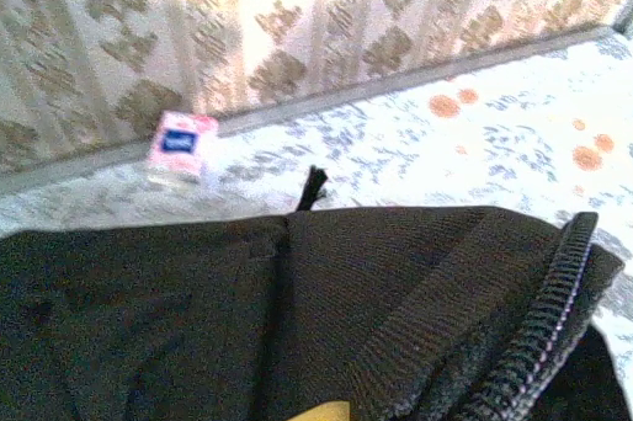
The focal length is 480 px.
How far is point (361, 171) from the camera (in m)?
0.517
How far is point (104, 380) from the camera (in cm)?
33.2
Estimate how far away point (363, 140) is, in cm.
53.8
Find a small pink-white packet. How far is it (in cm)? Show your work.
Location: (186, 138)
Opposite edges: (172, 182), (192, 115)
Apparent size = √((192 − 172)² + (182 − 115)²) = 70 px
Physical size ≈ 7.1 cm
Depth = focal length × physical size / apparent size = 480 × 7.1 / 70 = 48.7 cm
